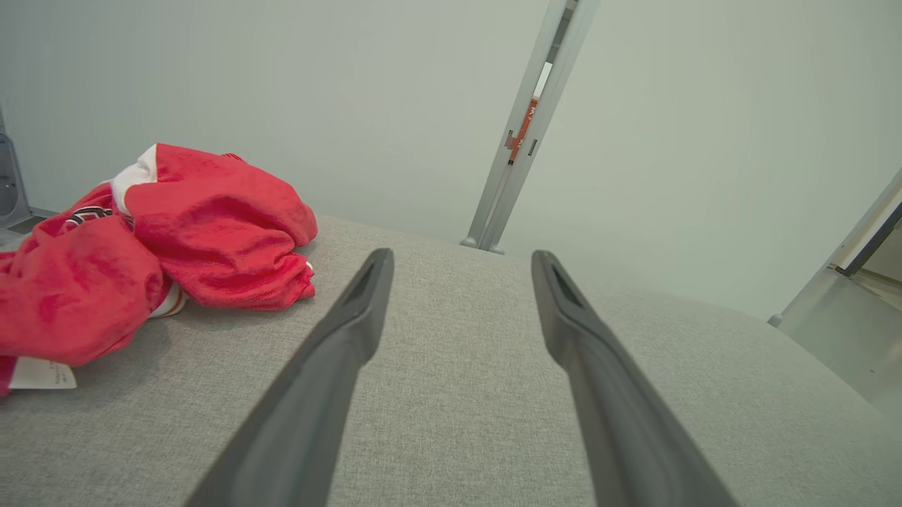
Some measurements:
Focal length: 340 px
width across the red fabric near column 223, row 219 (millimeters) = 132
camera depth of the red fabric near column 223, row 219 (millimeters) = 252
